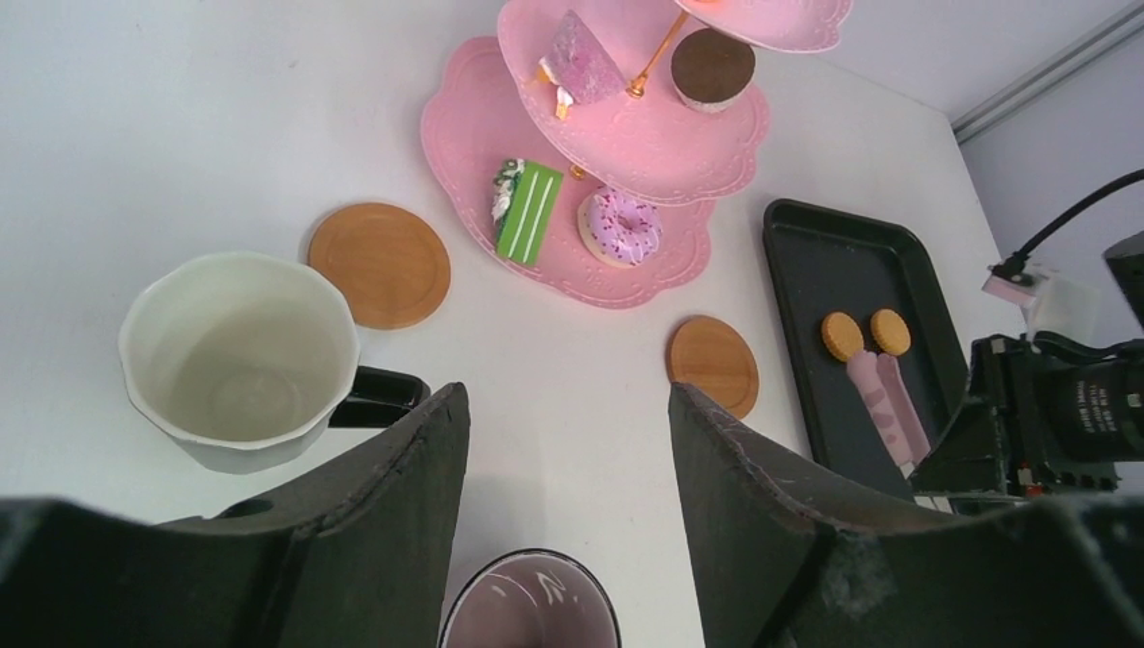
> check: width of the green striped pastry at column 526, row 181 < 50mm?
yep
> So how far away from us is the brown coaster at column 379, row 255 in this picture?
381mm
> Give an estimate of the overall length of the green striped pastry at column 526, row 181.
69mm
